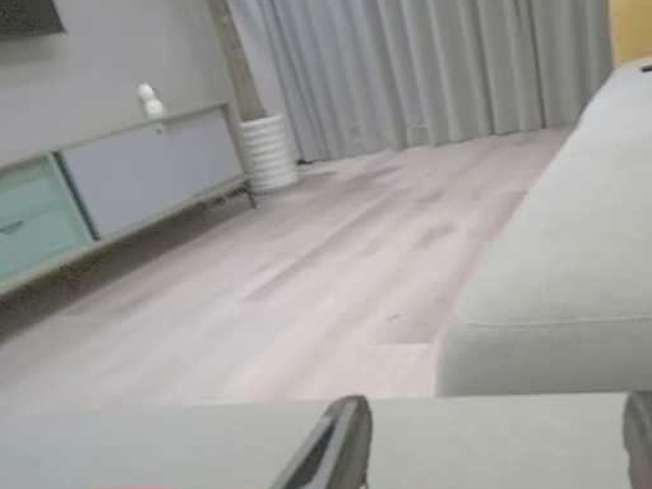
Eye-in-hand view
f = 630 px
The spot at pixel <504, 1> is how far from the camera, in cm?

About 349.5 cm

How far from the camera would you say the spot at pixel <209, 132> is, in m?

About 3.110 m

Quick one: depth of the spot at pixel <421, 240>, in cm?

About 206.1 cm

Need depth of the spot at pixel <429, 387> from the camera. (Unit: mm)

About 1154 mm

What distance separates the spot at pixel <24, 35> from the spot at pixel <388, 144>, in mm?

About 1973 mm

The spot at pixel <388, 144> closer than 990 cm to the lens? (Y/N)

Y

